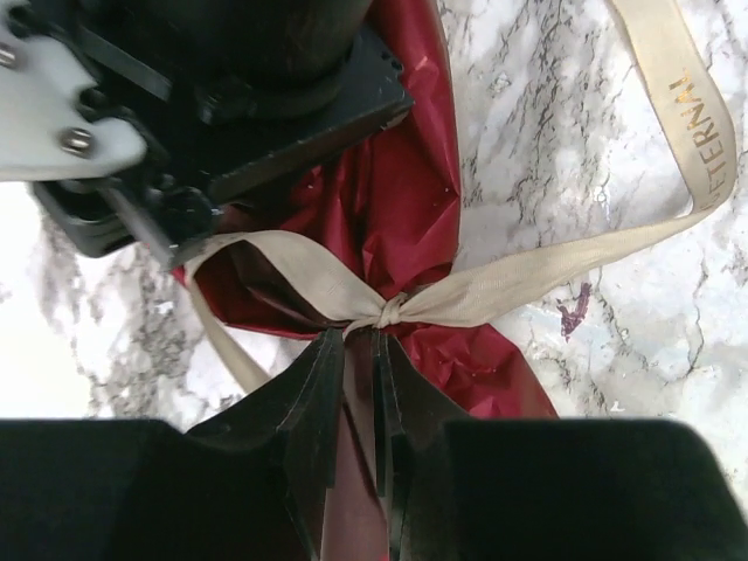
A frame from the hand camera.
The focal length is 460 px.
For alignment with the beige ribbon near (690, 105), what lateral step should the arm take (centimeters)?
right: 15.1cm
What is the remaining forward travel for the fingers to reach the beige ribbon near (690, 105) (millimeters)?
116mm
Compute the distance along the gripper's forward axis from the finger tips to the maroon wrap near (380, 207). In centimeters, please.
5.4cm
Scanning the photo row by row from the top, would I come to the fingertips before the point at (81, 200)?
no
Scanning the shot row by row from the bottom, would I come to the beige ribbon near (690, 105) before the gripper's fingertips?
no
